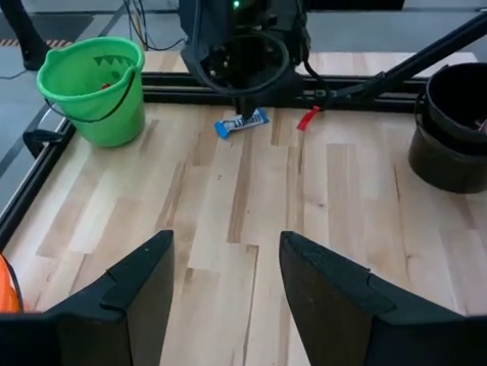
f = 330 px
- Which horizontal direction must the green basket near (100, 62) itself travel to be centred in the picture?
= right
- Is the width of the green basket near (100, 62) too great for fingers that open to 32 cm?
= no
